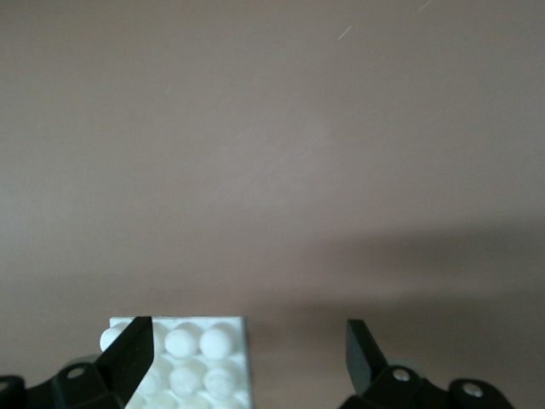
Question: From where this photo was taken, how far away is the spot at pixel [387, 365]? In cm, please. Tell me briefly.
Answer: Looks like 11.2 cm.

Question: From where this photo was taken, how far away is the spot at pixel [393, 89]? In cm, please. Tell me briefly.
Answer: Looks like 23.8 cm.

Question: From where this photo was taken, how far away is the spot at pixel [7, 256]? In cm, please. Tell me briefly.
Answer: Looks like 33.0 cm.

Question: From where this photo was taken, how far away is the spot at pixel [146, 61]? In cm, please. Tell me briefly.
Answer: Looks like 28.8 cm.

Question: From where this photo was taken, how far away is the spot at pixel [226, 313]? In cm, please. Tell me briefly.
Answer: Looks like 27.2 cm.

Question: From where this photo was taken, how far away is the spot at pixel [370, 50]? In cm, please. Tell me briefly.
Answer: Looks like 24.2 cm.

